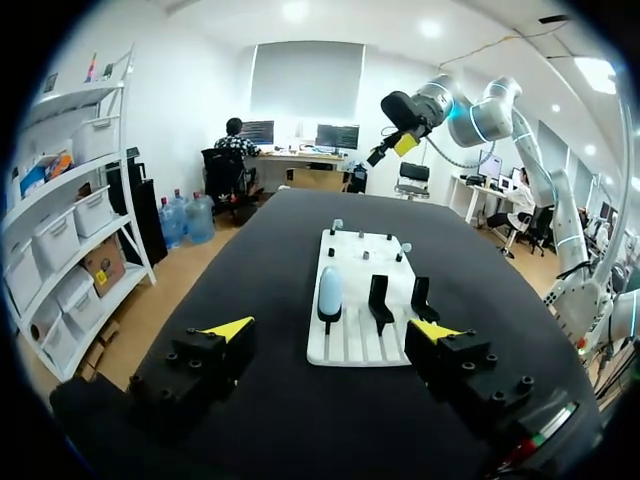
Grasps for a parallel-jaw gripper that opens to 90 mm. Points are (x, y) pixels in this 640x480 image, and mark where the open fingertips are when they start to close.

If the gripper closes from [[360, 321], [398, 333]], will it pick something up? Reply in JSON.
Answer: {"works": true}

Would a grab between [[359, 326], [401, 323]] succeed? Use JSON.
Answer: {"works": true}

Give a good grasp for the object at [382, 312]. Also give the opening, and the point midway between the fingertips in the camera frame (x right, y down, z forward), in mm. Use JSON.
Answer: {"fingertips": [[368, 289], [391, 336]], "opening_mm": 81, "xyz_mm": [59, 80, 242]}

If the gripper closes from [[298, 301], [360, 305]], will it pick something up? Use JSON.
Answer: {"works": true}

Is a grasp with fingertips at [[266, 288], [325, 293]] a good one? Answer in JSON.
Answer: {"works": false, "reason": "finger_hits_object"}

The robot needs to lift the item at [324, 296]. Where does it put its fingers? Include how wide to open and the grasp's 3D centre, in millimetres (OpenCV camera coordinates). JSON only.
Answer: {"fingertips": [[308, 299], [351, 303]], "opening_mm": 47, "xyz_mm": [0, 63, 223]}

